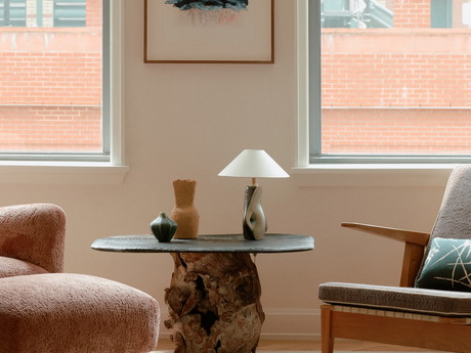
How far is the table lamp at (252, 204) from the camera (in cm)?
463.3
